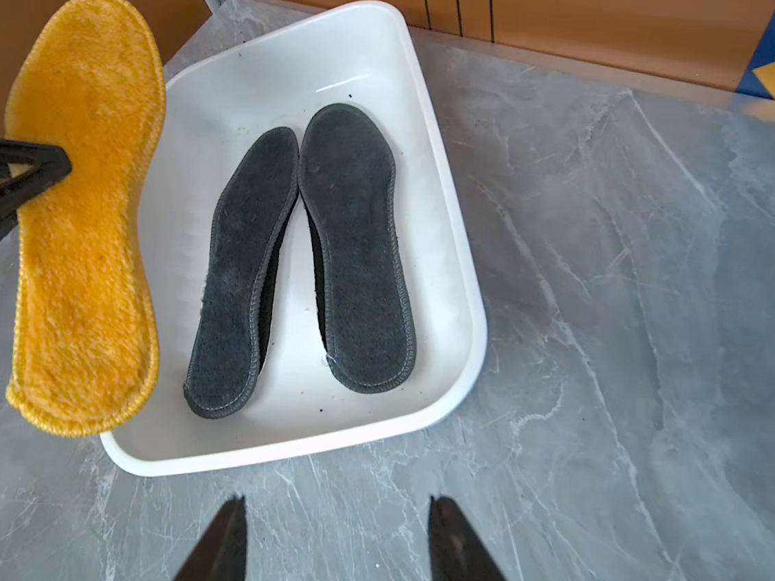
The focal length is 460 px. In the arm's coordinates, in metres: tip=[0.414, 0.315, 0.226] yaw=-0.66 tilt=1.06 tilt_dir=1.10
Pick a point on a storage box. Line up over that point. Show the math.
Storage box: at (469, 284)
Going straight down, the gripper lands at: (451, 558)
Offset right in the picture ≈ 0.033 m
Offset up in the picture ≈ 0.121 m
Picture right, in the arm's axes = (cos(yaw), sin(yaw)) = (cos(-0.66), sin(-0.66)) = (0.790, -0.613)
Picture up, in the arm's axes = (-sin(yaw), cos(yaw)) = (0.613, 0.790)
Move = offset right * picture right + offset up * picture up = 0.033 * (0.790, -0.613) + 0.121 * (0.613, 0.790) = (0.100, 0.075) m
Target = tip + move = (0.414, 0.315) + (0.100, 0.075) = (0.514, 0.390) m
Length of the move = sqrt(0.100^2 + 0.075^2) = 0.125 m
Lined up before the move (within 0.02 m)? 0.125 >= 0.02, so no
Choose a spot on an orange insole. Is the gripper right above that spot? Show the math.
Orange insole: at (85, 215)
Going straight down, the gripper lands at: (451, 558)
Offset right in the picture ≈ -0.149 m
Offset up in the picture ≈ 0.135 m
Picture right, in the arm's axes = (cos(yaw), sin(yaw)) = (cos(-0.66), sin(-0.66)) = (0.790, -0.613)
Picture up, in the arm's axes = (-sin(yaw), cos(yaw)) = (0.613, 0.790)
Move = offset right * picture right + offset up * picture up = -0.149 * (0.790, -0.613) + 0.135 * (0.613, 0.790) = (-0.035, 0.198) m
Target = tip + move = (0.414, 0.315) + (-0.035, 0.198) = (0.379, 0.513) m
Length of the move = sqrt((-0.035)^2 + 0.198^2) = 0.201 m
Lined up (within 0.02 m)? 0.201 >= 0.02, so no
